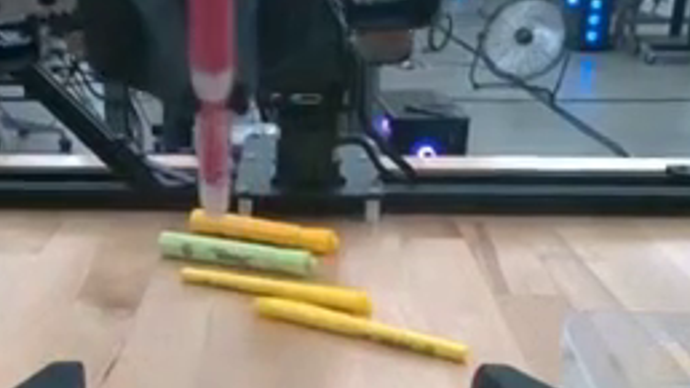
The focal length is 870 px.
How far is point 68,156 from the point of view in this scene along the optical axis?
0.79m

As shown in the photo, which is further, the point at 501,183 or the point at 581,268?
the point at 501,183

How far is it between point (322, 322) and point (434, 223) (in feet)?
0.73

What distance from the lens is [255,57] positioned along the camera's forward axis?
0.899 feet

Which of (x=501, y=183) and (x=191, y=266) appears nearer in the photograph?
(x=191, y=266)

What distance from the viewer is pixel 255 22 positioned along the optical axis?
0.28 meters

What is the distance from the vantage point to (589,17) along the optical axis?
13.978 feet

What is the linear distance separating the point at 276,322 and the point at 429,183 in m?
0.27

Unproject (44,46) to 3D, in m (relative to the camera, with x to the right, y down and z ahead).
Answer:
(-0.116, -0.057, 0.324)

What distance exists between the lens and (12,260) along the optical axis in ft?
2.08

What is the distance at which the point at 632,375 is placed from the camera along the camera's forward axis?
511 millimetres

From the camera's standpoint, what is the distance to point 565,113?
367.4 centimetres

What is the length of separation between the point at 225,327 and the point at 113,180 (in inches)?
10.60

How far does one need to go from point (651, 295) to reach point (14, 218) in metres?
0.50

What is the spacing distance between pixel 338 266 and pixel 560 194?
226 mm

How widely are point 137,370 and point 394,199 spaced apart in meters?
0.33

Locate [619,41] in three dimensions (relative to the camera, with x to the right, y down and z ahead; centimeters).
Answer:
(121.6, -68.4, 434.5)

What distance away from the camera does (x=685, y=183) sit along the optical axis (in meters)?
0.79

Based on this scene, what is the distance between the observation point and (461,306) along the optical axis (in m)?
0.59

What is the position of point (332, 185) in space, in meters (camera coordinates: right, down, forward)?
(-0.013, -0.006, 0.747)
